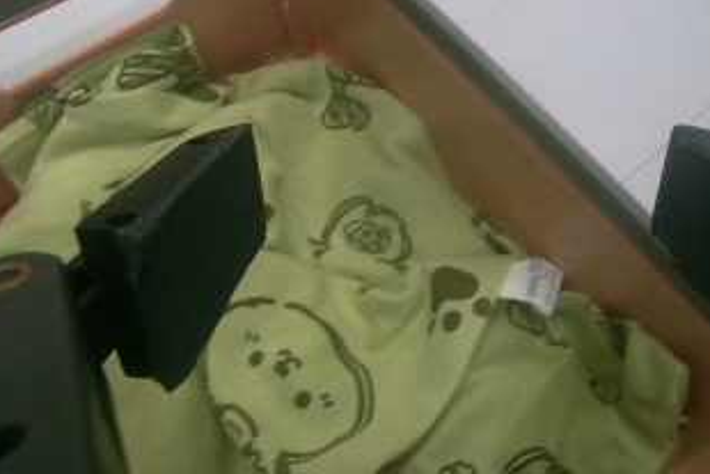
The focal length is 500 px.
Q1. The green cloth at pixel (376, 369) is the target. Which way does the small white label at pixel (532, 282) have to move in the image to reach it, right or left?
(a) left
(b) right
A1. a

Q2. For grasp planning: is the width of the small white label less than 0.037 m?
(a) Yes
(b) No
A2. a

Q3. If the green cloth at pixel (376, 369) were slid to the small white label, which way would it move in the image, down or up?
(a) down
(b) up
A3. b

